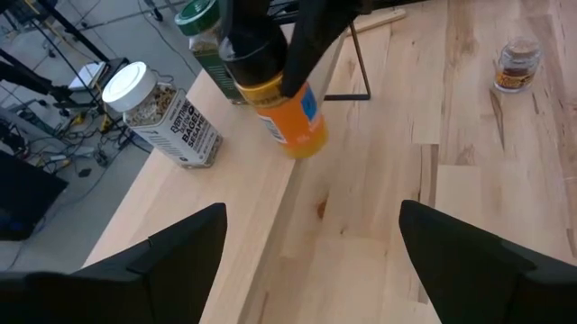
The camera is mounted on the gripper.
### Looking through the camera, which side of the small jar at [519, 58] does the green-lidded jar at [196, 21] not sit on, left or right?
Right

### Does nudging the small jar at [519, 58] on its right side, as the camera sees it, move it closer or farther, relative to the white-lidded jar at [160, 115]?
Closer

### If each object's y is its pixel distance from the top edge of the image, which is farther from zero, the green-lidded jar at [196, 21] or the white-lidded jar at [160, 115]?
The white-lidded jar

